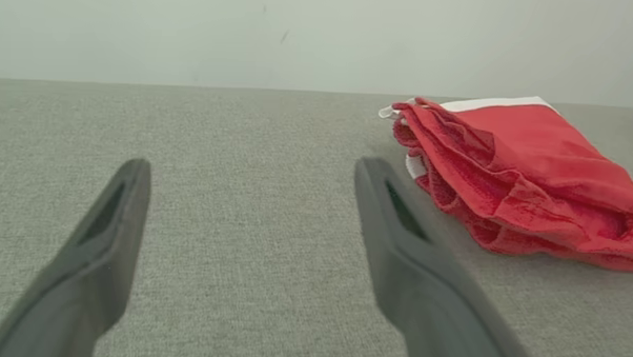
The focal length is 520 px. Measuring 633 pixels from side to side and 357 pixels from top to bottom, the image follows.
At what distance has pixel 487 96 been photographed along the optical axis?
837 mm

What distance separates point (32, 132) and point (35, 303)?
315 mm

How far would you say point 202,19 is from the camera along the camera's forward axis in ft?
2.14

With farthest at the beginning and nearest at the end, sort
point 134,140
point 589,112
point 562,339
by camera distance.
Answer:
point 589,112 > point 134,140 > point 562,339

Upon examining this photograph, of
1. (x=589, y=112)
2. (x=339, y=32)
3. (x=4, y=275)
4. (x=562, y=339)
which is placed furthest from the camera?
(x=339, y=32)

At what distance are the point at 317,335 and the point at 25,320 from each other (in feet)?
0.62

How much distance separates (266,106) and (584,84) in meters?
0.65

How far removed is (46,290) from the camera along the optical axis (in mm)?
70

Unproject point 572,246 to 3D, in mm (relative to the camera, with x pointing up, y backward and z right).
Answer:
(-35, -292, 132)

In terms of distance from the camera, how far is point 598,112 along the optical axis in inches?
24.12

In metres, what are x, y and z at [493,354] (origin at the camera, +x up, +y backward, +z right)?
(-0.022, -0.070, 0.022)

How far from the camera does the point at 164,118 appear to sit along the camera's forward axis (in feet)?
1.27

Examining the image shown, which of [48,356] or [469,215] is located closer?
[48,356]

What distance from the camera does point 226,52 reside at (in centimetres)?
68.5

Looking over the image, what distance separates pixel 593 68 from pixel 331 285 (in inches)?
30.46

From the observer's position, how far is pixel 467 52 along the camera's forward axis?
78.8 centimetres

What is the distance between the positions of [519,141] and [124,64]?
51.1 cm

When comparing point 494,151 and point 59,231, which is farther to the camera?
point 494,151

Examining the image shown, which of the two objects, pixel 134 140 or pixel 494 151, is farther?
pixel 134 140

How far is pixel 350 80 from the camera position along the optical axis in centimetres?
75.4

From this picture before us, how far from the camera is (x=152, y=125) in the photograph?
370 mm

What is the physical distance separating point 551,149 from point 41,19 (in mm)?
584

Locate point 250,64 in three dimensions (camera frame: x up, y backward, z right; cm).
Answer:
(15.9, -70.5, -9.3)
